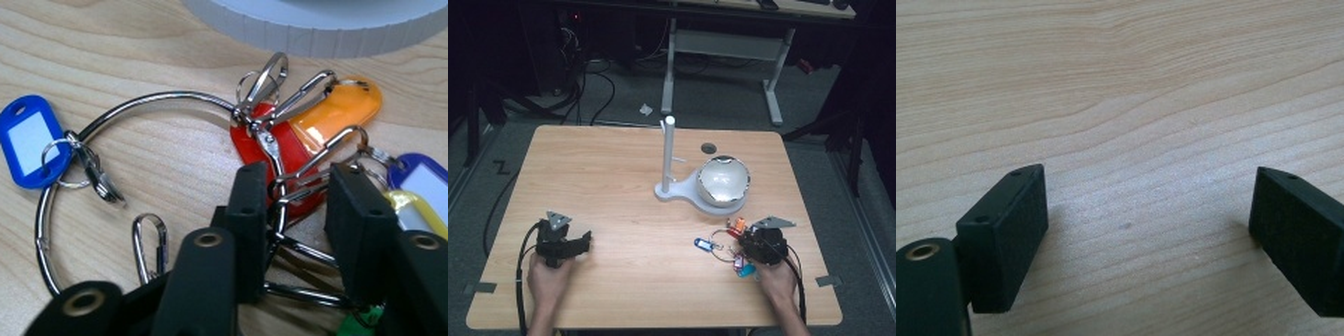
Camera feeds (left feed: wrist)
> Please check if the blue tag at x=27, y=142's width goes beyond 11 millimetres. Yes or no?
yes
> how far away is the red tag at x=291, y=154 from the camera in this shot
approximately 115 millimetres
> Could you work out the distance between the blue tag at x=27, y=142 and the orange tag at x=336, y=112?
approximately 114 millimetres
